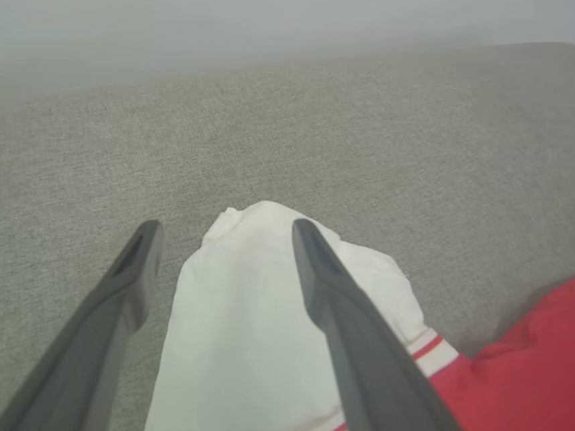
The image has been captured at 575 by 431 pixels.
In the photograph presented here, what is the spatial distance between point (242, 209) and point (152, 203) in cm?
5.6

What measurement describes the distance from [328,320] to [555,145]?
1.204 ft

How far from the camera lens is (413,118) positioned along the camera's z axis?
0.299 meters

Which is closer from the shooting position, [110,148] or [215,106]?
[110,148]

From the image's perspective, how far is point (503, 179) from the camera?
0.958ft

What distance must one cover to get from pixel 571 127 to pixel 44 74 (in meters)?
0.560

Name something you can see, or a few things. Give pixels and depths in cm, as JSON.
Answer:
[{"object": "sleeve", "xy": [242, 350], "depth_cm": 17.2}]

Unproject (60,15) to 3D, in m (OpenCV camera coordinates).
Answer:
(-0.225, -0.201, 0.292)

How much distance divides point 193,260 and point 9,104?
0.580ft

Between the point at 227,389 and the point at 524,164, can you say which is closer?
the point at 227,389

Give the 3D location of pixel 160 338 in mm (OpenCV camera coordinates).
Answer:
(-65, 63, 163)

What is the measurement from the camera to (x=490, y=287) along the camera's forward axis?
0.237 meters

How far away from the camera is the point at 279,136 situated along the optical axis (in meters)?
0.248

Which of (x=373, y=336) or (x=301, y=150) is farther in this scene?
(x=301, y=150)

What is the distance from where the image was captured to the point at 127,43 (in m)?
0.346

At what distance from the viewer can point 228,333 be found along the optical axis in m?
0.173

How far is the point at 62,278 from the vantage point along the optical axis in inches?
6.31

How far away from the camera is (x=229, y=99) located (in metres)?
0.255
